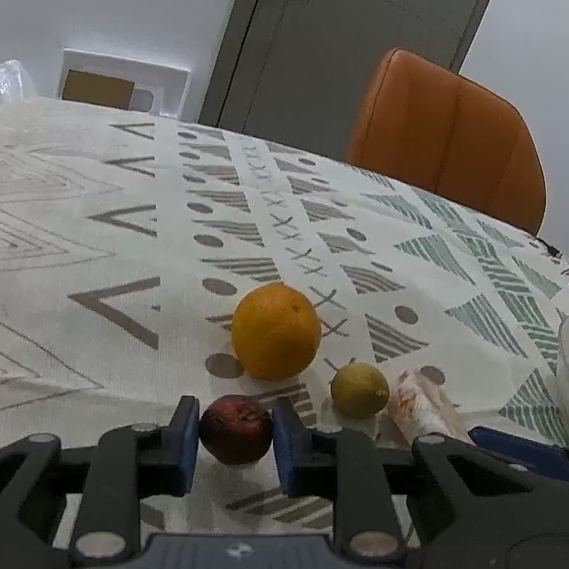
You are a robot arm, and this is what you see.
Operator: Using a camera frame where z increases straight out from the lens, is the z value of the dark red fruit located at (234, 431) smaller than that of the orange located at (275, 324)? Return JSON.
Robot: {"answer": "yes"}
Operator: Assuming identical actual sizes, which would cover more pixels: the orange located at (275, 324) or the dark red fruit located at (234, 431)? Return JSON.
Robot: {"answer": "the dark red fruit"}
